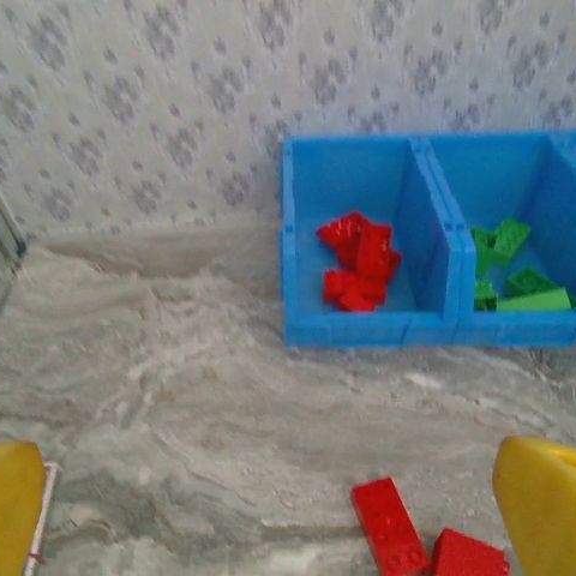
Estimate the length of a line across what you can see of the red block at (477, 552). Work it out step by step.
Actual span: about 4.3 cm
Opposite edges: (433, 552), (502, 552)
Apparent span = 502 - 433 = 69 px
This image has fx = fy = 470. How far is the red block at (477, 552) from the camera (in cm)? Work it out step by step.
Distance from the camera = focal length * actual span / apparent span = 470 * 4.3 / 69 = 29.3 cm
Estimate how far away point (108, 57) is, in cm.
49.3
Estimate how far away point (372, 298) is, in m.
0.489
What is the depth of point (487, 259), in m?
0.512
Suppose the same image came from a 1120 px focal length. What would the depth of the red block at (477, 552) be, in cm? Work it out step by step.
Distance from the camera = focal length * actual span / apparent span = 1120 * 4.3 / 69 = 69.8 cm
